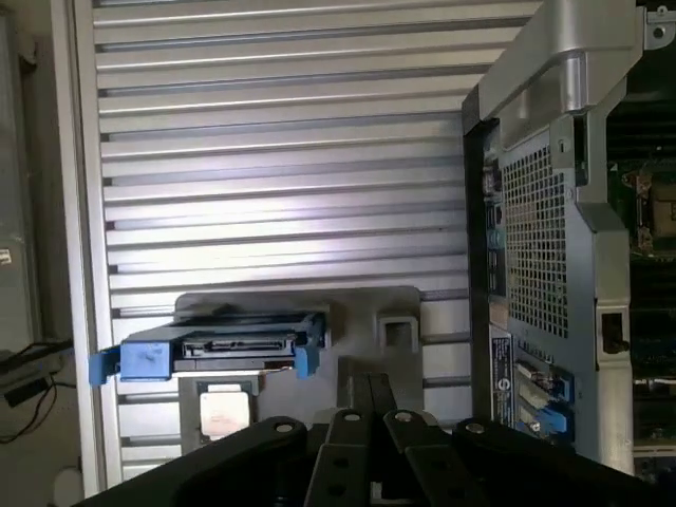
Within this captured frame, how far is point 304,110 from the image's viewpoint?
0.367m

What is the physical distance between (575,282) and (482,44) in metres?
0.246

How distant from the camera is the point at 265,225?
0.370 metres

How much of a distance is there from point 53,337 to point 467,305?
1.294 m

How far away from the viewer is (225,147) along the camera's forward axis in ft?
1.214

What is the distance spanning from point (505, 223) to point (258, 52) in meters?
0.258

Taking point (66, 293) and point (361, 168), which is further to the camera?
point (66, 293)

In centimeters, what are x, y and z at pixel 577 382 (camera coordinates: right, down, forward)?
(12.7, 6.6, 21.7)

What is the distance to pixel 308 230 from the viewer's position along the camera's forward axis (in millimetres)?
369

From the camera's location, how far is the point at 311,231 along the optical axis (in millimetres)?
369

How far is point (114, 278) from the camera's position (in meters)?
0.376

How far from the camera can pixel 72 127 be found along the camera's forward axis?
14.63 inches

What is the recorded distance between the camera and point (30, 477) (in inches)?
48.82

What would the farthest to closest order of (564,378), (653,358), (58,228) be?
(58,228), (653,358), (564,378)

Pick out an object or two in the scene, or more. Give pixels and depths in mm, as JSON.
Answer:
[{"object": "disk", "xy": [214, 349], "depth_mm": 219}]

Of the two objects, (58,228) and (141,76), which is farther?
(58,228)

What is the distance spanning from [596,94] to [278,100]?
0.825 ft

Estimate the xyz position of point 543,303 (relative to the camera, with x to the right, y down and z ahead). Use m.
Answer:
(0.126, 0.028, 0.253)
